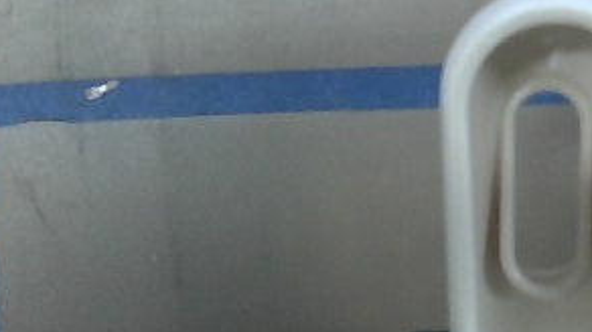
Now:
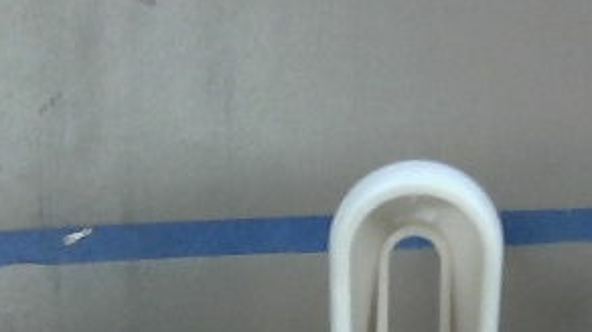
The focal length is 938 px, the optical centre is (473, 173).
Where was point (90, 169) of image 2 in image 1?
[113, 11]
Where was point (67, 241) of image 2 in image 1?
[90, 96]
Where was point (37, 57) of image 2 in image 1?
out of view
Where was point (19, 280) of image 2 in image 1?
[38, 140]
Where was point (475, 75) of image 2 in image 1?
out of view
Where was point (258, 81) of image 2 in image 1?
out of view
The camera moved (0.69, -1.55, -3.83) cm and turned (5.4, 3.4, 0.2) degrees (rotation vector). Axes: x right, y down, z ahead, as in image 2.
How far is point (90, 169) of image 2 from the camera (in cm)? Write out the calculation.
Match in image 1: (113, 11)
Lens distortion: small
Corrected for the turn = (113, 11) rotated by (-5.4, -3.4, -0.2) degrees = (52, 99)
Parallax in y = 99 - 169 = -70 px
Pixels from centre = 99 - 173 = -74 px
Depth = (focal length × move down - pixels from centre × move ahead) / parallax = (938 × (-1.55) - (-74) × (-3.83)) / (-70) = (-1453.9 - 283.42) / (-70) = -1737.32 / (-70) = 24.8 cm
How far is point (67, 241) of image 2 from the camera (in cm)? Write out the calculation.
Match in image 1: (90, 96)
Lens distortion: small
Corrected for the turn = (90, 96) rotated by (-5.4, -3.4, -0.2) degrees = (25, 185)
Parallax in y = 185 - 241 = -56 px
Pixels from centre = 185 - 173 = 12 px
Depth = (focal length × move down - pixels from centre × move ahead) / parallax = (938 × (-1.55) - 12 × (-3.83)) / (-56) = (-1453.9 - (-45.96)) / (-56) = -1407.94 / (-56) = 25.1 cm
